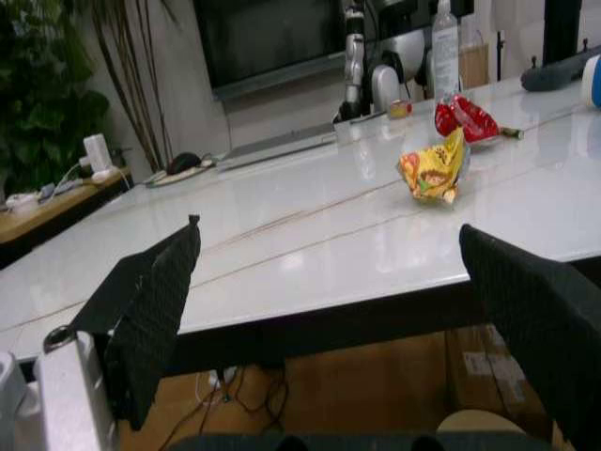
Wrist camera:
What's the distance to the red wrapper at pixel [465, 116] from the camera position, in mm? Roughly is fine. Answer: 465mm
Depth of the surface at [195, 238] from the viewer, in mm? Roughly is fine. Answer: 119mm
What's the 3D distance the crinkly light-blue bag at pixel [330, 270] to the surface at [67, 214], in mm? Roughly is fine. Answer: no crinkly light-blue bag in view
Work out how far the surface at [216, 190] is from the camera's viewpoint. I need it in mm. Roughly is fine. Answer: 638mm
How far does the yellow wrapper lie from the point of view of this shot, in mm? Roughly is fine. Answer: 350mm
